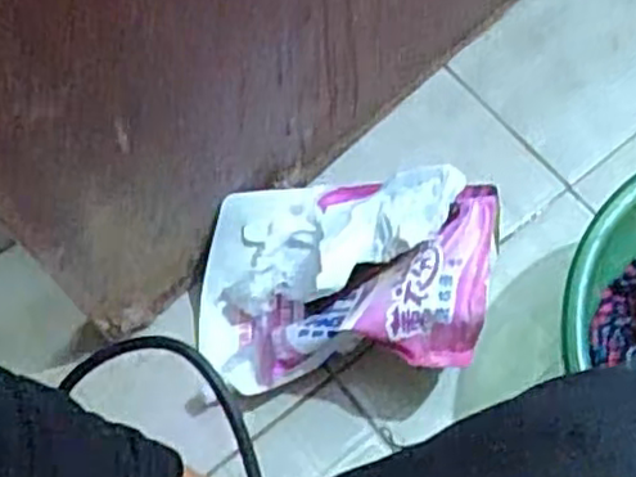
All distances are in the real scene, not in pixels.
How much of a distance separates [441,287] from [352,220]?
0.113 meters

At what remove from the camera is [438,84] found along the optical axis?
862 mm

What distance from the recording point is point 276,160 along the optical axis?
2.516 feet

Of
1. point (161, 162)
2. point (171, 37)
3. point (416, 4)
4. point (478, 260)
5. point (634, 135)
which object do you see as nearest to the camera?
point (171, 37)

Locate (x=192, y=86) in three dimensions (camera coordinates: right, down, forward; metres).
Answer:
(-0.083, -0.100, 0.584)

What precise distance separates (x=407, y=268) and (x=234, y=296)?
6.65 inches

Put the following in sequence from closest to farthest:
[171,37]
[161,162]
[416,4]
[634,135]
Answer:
[171,37] < [161,162] < [416,4] < [634,135]

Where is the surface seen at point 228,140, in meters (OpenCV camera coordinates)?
(-0.069, -0.076, 0.682)

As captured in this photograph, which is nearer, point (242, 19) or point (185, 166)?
point (242, 19)

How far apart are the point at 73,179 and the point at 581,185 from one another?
0.502 metres

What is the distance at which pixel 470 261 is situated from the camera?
712 mm

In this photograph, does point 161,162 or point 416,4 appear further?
point 416,4

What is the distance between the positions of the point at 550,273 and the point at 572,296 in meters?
0.144

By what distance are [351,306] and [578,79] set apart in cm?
36.4

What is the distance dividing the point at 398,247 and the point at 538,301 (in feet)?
0.556

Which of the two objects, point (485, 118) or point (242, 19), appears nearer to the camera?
point (242, 19)

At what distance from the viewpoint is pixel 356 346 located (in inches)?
30.15

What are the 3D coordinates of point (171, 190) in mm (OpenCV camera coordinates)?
(-115, -38, 698)

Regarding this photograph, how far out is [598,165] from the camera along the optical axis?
2.829 feet

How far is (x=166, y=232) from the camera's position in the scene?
2.430 feet

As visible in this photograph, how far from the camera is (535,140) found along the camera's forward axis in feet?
2.785

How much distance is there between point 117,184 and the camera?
0.620m

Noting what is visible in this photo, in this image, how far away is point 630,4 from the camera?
2.999 feet
